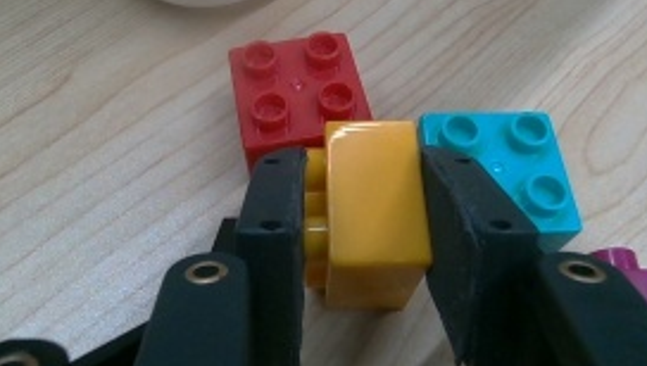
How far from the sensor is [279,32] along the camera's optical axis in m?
0.161

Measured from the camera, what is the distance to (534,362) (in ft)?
0.234

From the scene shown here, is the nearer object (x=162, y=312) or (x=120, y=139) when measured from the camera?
(x=162, y=312)

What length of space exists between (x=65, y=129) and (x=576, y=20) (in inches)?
6.34

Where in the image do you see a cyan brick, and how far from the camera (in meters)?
(510, 167), 0.118 meters

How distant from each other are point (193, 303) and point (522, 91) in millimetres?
123

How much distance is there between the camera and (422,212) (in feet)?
0.288

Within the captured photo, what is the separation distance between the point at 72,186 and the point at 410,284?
9.3 centimetres

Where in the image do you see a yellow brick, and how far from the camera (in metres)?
(379,210), 0.087 metres

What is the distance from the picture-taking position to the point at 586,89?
153 millimetres

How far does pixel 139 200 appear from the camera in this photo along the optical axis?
133 millimetres

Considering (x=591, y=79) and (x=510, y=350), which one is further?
(x=591, y=79)

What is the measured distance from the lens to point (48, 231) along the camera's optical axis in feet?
0.420

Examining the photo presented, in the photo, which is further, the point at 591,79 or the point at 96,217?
the point at 591,79

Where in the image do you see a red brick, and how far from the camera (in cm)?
(300, 96), 12.6 cm

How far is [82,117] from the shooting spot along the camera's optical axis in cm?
14.4

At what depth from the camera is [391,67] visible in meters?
0.155

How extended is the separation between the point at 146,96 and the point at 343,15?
2.64 inches

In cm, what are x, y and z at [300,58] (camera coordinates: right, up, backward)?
(-0.6, 3.2, -13.1)

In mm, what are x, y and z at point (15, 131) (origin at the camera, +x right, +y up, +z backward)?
(-86, 14, -142)
